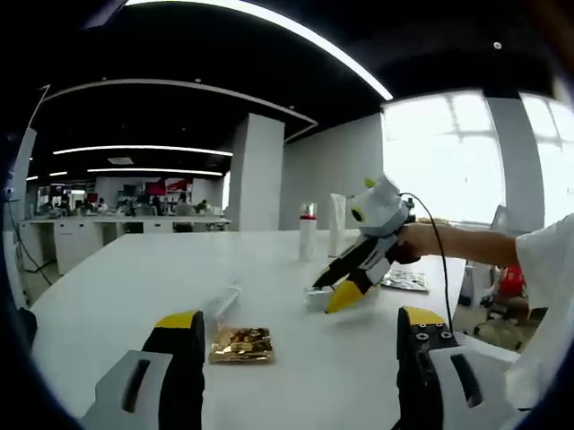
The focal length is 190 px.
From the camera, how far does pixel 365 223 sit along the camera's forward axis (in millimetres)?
265

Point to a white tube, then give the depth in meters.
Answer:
(335, 226), 0.452 meters

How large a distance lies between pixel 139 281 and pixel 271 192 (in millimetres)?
2956

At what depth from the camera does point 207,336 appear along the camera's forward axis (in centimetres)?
17.0

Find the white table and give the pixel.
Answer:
(117, 286)

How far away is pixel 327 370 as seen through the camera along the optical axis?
137 millimetres

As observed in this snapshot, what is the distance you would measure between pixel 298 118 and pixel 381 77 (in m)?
1.756

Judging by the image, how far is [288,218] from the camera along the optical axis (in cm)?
408.9

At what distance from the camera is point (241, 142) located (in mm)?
2931

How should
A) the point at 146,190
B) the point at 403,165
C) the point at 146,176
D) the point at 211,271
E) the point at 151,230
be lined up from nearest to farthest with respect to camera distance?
1. the point at 211,271
2. the point at 151,230
3. the point at 403,165
4. the point at 146,190
5. the point at 146,176

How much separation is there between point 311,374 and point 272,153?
10.760ft

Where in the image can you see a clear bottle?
(221, 300)

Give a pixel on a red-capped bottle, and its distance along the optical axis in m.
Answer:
[308, 235], 0.530 m

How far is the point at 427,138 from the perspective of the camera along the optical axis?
6.002 ft

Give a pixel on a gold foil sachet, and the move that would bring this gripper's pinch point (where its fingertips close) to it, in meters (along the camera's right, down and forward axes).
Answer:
[240, 345], offset (-0.055, 0.073, 0.039)

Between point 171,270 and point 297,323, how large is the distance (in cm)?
31.8

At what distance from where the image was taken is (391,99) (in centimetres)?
202.1

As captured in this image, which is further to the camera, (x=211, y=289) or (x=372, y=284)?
(x=211, y=289)

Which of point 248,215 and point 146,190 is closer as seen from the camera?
point 248,215

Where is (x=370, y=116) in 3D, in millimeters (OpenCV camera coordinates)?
(1155, -1714, 2421)

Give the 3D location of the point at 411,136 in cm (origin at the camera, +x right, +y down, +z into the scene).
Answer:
(154.6, -121.1, 200.7)

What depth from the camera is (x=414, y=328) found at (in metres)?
0.075
